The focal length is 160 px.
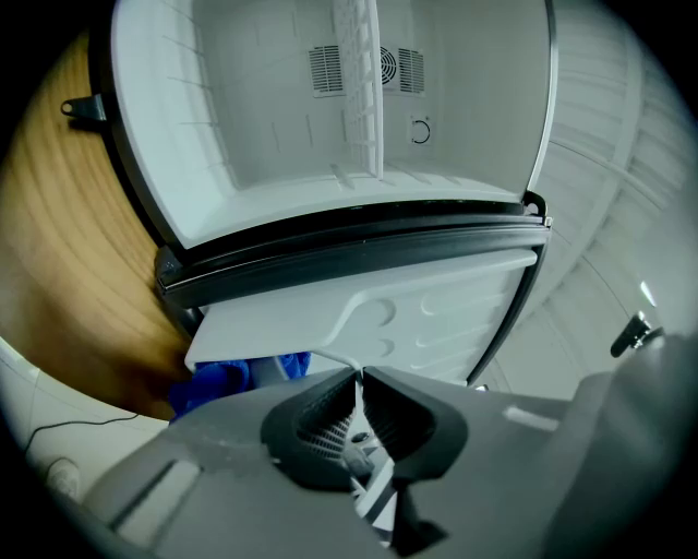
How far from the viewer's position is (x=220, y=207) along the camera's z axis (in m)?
0.163

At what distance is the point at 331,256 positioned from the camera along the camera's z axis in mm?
118

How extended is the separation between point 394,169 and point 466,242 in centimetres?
14.6

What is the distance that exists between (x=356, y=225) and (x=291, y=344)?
0.092 metres

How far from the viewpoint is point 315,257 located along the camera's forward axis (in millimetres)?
116

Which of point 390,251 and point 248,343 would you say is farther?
point 390,251

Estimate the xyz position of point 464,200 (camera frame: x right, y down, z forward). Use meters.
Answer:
(0.121, -0.092, 0.152)

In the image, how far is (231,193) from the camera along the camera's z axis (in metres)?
0.196

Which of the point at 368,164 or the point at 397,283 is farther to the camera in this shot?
the point at 368,164

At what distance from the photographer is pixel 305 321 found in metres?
0.103

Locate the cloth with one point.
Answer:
[217,382]

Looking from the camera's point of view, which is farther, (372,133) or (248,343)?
(372,133)

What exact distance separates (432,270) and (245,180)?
0.328 m

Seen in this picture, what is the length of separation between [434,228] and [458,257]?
0.111 feet

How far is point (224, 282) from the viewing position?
112mm

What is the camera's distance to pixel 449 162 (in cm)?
24.9

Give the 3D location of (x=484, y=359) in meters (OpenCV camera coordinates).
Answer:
(0.265, 0.156, 0.267)

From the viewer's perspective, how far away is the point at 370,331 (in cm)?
17.7
